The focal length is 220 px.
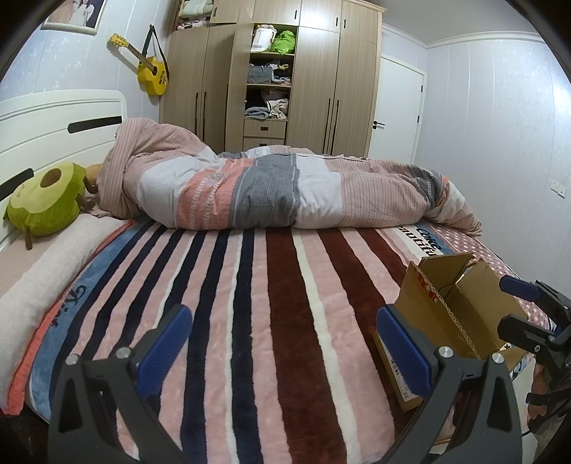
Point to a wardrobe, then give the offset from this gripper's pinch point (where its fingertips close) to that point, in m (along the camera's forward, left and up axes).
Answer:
(271, 78), offset (1.522, 0.131, 1.585)

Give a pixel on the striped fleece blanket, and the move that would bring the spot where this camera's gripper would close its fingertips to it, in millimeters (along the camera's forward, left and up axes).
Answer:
(285,285), offset (308, -2, -54)

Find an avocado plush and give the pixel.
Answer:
[46,199]

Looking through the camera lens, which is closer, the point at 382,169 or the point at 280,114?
the point at 382,169

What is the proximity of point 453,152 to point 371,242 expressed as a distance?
231.0cm

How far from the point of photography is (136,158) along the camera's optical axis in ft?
1.925

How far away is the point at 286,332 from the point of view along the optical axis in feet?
1.121

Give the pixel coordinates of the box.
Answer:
(453, 306)

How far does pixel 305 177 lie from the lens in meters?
0.673

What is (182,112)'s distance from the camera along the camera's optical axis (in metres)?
1.687

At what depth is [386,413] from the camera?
8.44 inches

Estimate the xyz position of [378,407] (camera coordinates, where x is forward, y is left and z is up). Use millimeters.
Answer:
(224, -133, -236)

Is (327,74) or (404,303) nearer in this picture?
(404,303)

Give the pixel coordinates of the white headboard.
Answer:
[53, 121]

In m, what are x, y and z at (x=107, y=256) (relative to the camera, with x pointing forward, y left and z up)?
(0.448, 0.478, -0.039)

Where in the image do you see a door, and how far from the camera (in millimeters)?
[396, 110], 2250 millimeters

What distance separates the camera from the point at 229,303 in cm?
38.5

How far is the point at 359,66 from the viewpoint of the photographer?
61.10 inches

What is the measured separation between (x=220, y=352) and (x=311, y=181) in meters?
0.542

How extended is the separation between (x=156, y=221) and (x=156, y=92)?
1659 millimetres

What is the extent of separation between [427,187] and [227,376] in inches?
35.22

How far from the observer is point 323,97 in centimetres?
174.3

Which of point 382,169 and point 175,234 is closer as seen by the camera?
point 175,234
